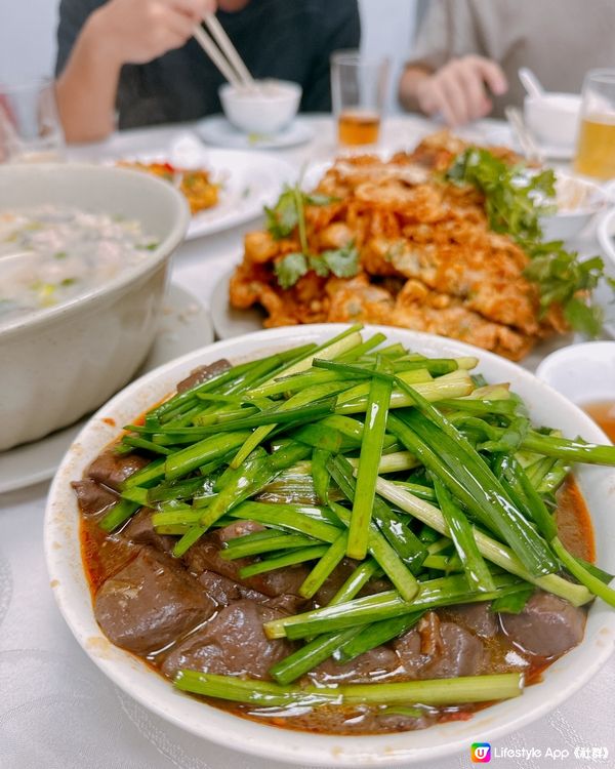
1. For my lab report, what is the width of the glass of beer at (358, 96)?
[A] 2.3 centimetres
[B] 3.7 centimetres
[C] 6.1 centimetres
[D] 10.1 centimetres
[C] 6.1 centimetres
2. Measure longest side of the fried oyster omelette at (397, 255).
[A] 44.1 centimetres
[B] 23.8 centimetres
[B] 23.8 centimetres
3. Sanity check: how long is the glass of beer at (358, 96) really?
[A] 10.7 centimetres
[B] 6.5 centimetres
[A] 10.7 centimetres
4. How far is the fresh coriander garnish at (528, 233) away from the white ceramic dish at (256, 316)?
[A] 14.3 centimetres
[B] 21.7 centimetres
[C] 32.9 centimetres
[B] 21.7 centimetres
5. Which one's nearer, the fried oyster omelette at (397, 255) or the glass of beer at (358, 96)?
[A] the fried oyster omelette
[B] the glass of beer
[A] the fried oyster omelette
